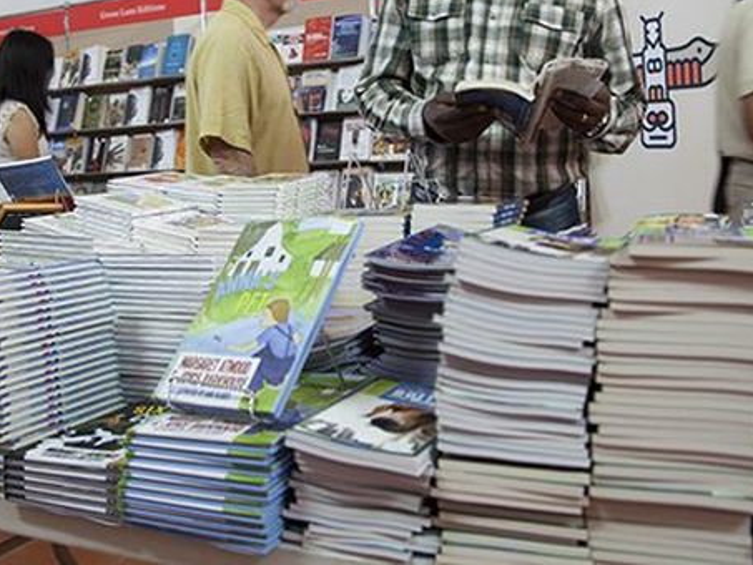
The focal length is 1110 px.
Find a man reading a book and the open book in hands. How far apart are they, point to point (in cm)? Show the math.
Man reading a book: at (502, 40), depth: about 232.3 cm
Open book in hands: at (534, 102), depth: about 191.3 cm
Gap across the image: about 15.8 cm
Depth gap = 232.3 - 191.3 = 41.0 cm
Straight-line distance = sqrt(gap across the image^2 + depth gap^2) = sqrt(15.8^2 + 41.0^2) = 43.9 cm
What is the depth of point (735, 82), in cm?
276.2
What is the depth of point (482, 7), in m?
2.331
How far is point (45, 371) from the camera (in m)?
1.708
